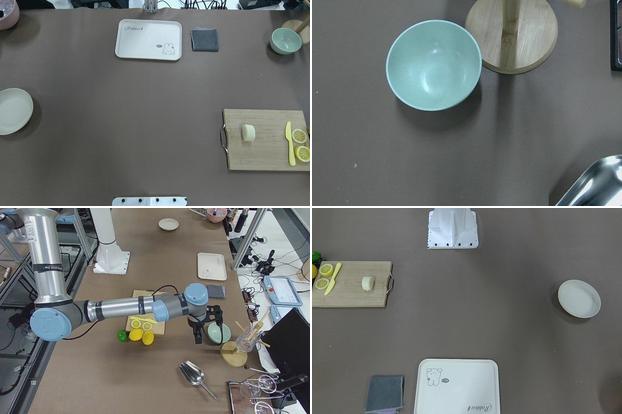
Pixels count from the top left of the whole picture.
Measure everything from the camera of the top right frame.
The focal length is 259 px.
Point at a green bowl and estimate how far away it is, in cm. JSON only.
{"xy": [434, 64], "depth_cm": 41.1}
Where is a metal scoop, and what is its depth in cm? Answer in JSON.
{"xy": [608, 197], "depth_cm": 34.5}
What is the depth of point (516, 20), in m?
0.380
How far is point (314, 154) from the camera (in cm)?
40.1
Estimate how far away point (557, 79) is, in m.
0.410
